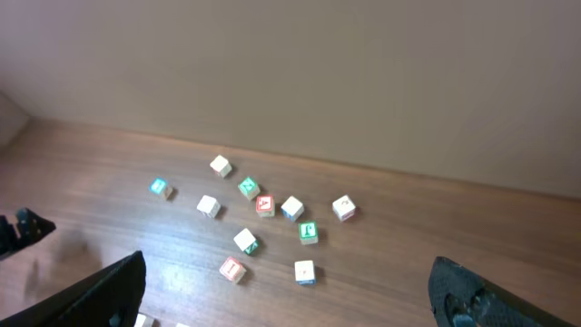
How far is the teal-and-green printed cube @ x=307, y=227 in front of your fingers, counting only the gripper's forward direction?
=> About 352 mm, forward only.
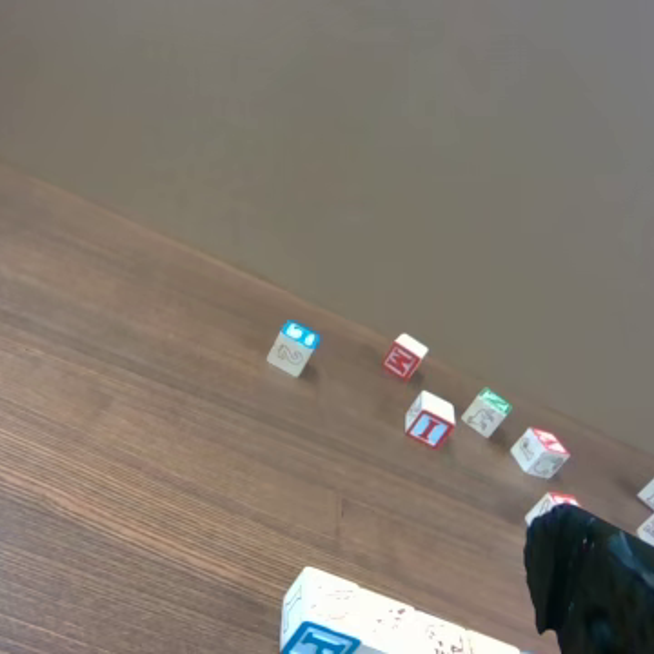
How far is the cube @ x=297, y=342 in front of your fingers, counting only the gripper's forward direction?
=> About 358 mm, forward only.
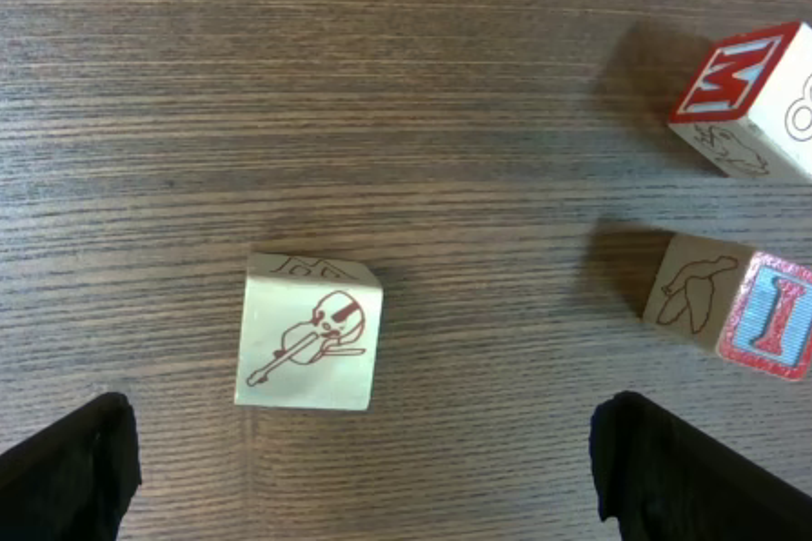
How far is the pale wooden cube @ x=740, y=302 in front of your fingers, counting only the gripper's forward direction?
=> About 52 mm, forward only.
